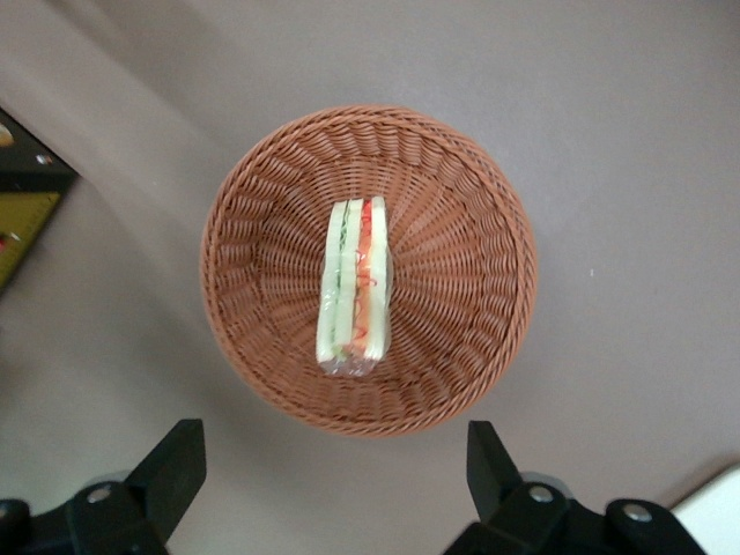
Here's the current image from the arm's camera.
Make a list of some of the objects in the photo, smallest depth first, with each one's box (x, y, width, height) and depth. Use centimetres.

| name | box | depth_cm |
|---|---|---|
| wrapped sandwich | [316, 197, 76, 179] | 33.4 |
| black and yellow box | [0, 110, 77, 183] | 39.8 |
| brown wicker basket | [201, 105, 334, 331] | 41.6 |

